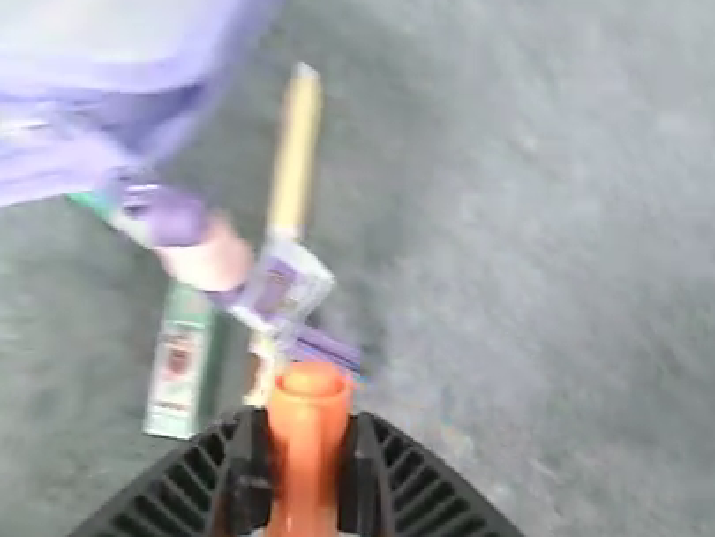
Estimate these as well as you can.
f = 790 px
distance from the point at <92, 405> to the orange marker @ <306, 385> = 21 cm
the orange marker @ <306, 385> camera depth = 12 cm
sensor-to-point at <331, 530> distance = 13 cm
